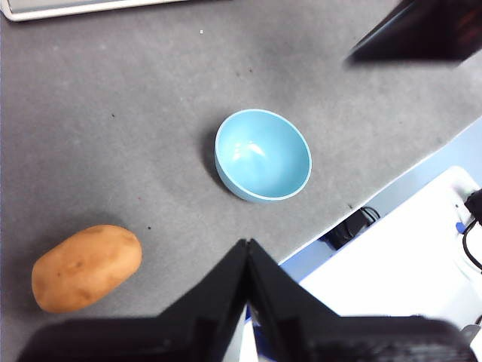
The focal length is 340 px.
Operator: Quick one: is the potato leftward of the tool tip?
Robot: Yes.
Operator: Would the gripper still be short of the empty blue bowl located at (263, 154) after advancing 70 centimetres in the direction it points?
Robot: No.
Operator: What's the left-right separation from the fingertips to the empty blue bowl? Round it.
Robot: To line the gripper up with the empty blue bowl, it needs to move 2 centimetres to the right.
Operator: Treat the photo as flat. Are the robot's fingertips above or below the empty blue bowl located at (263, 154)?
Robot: The robot's fingertips appear below the empty blue bowl located at (263, 154) in the photo.
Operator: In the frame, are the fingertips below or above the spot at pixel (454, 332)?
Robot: In the frame, the fingertips are above the spot at pixel (454, 332).
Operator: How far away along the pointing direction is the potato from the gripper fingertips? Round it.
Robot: Counting only the direction the gripper points, the potato is ahead of the jaw tips by 15 centimetres.
